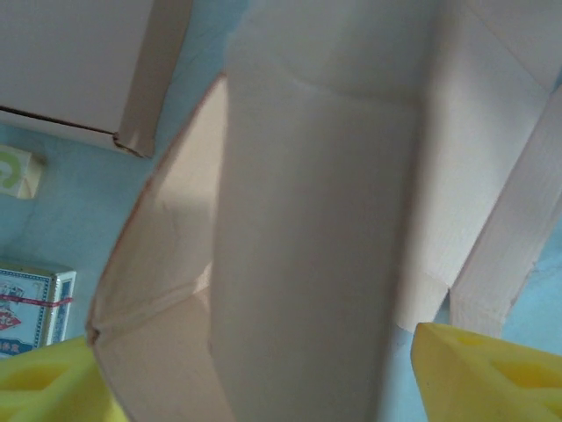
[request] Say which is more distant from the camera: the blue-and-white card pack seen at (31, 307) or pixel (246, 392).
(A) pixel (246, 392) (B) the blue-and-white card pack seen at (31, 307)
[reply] (B)
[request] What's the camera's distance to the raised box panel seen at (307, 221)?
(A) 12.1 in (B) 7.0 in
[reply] (B)
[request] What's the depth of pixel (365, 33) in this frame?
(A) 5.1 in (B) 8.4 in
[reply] (B)
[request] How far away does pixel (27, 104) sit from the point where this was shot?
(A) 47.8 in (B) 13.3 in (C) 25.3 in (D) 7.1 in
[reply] (D)
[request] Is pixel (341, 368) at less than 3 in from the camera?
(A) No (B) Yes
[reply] (A)
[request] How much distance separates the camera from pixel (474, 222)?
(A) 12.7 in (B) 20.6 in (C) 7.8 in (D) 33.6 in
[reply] (C)
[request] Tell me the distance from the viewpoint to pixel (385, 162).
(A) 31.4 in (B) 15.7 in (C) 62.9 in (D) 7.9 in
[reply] (D)
